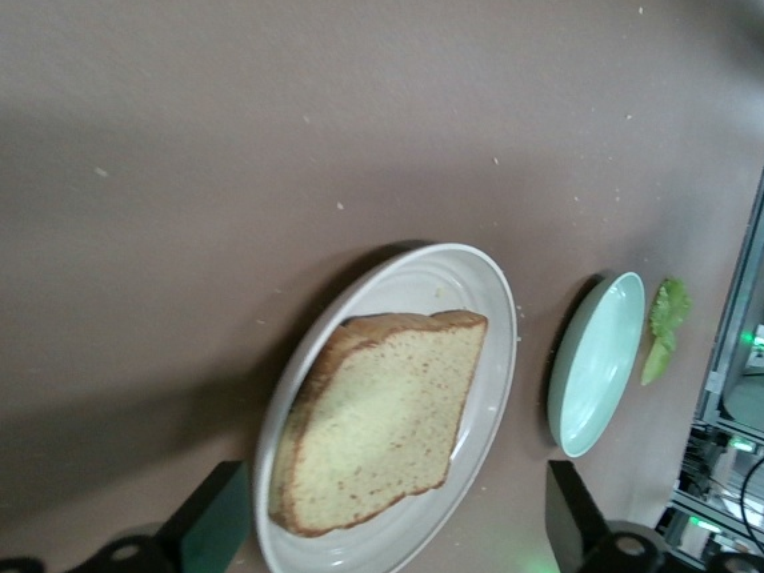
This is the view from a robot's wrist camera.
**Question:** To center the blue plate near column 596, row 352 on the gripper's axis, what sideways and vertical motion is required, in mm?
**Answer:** right: 189 mm, down: 53 mm

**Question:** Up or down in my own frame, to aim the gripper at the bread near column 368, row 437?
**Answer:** down

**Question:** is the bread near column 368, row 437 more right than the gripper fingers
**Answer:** nope

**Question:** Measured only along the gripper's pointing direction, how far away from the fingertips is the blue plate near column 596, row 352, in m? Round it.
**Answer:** 0.39 m

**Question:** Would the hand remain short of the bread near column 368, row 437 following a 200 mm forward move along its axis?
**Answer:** nope

